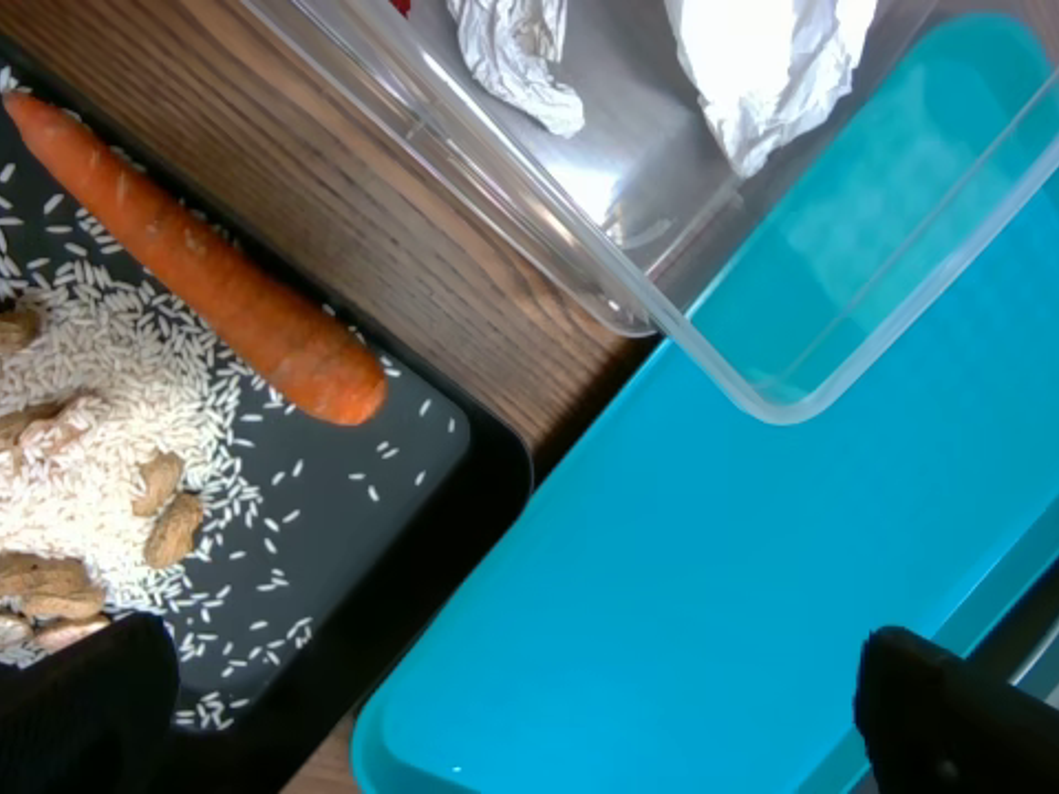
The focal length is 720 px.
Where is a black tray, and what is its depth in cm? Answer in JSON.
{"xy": [243, 759], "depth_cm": 27.1}
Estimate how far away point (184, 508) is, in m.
0.239
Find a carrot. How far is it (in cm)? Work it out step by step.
Pixel: (283, 334)
Edge pixels: (164, 284), (210, 230)
Size in the image = sqrt((210 - 164)^2 + (284 - 230)^2) = 71 px
Real size ≈ 2.0 cm
Distance from the camera = focal length * real size / size in the image = 720 * 2.0 / 71 = 20.3 cm
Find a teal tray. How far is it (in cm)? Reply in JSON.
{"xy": [632, 662], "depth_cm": 34.2}
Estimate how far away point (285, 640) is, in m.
0.274
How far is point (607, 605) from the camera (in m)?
0.324
